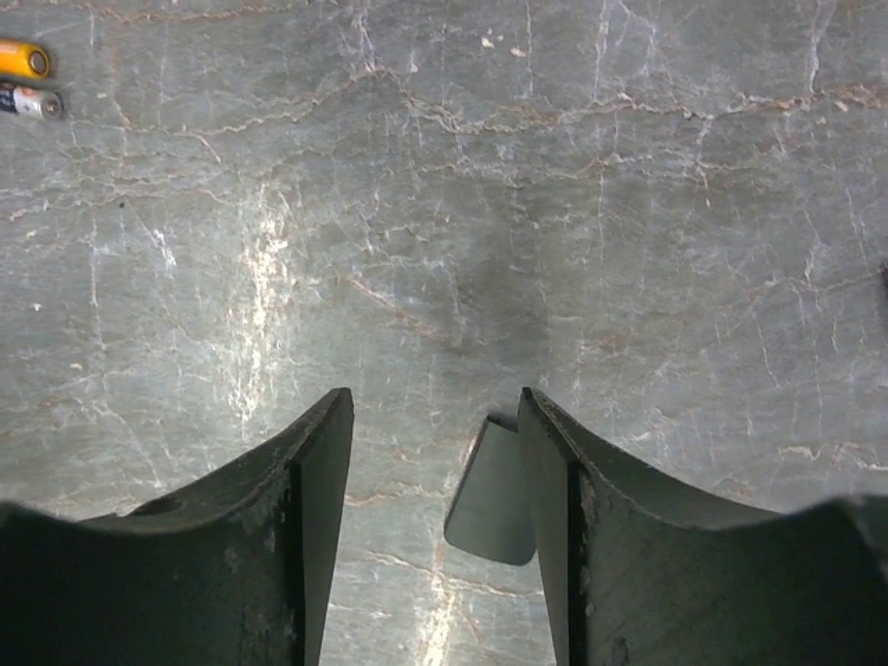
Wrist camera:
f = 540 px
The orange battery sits 6.8 in from the gripper's fingertips.
